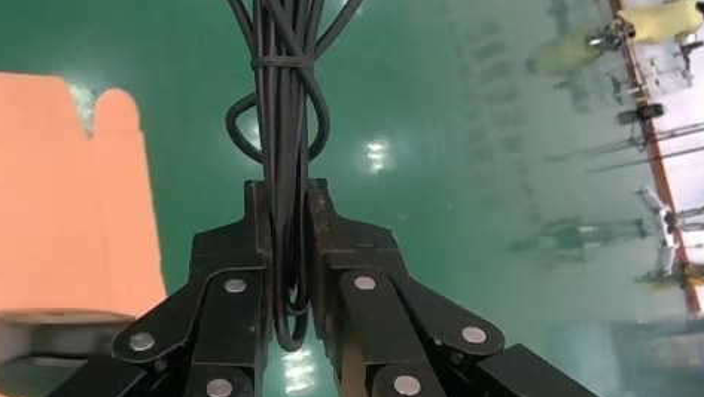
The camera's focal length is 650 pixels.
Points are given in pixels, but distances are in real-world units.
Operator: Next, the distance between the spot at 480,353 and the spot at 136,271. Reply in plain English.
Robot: Straight-line distance, the spot at 480,353 to the spot at 136,271: 43.2 cm.
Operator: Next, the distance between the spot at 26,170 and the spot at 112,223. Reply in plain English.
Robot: Straight-line distance, the spot at 26,170 to the spot at 112,223: 7.8 cm.
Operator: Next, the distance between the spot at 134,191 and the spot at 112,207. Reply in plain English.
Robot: Straight-line distance, the spot at 134,191 to the spot at 112,207: 2.6 cm.
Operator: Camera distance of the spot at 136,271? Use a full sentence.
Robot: The camera sees the spot at 136,271 at a depth of 49.0 cm.
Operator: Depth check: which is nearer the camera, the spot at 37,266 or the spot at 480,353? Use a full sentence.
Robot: When the spot at 37,266 and the spot at 480,353 are compared by distance to the camera, the closer is the spot at 480,353.
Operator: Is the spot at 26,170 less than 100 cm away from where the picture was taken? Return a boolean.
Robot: True
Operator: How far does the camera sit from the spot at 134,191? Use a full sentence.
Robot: In camera coordinates, the spot at 134,191 has a depth of 50.2 cm.
